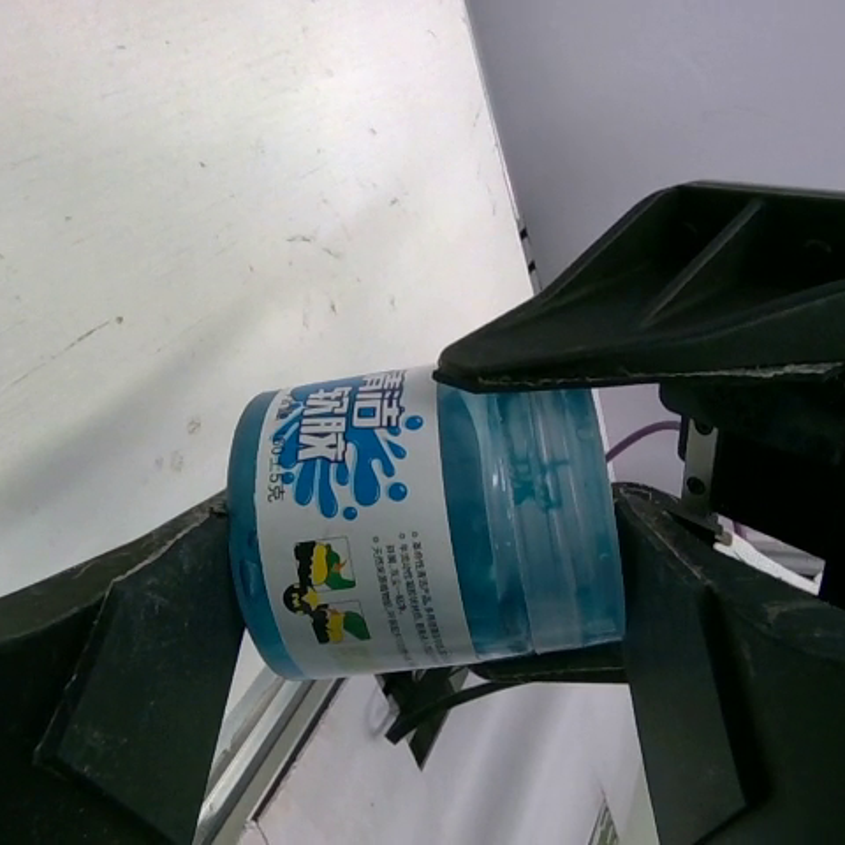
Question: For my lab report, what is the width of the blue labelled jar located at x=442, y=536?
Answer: Close to 0.068 m.

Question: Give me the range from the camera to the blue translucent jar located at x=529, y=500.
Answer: Its depth is about 0.118 m.

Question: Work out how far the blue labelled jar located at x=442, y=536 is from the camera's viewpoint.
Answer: About 0.119 m from the camera.

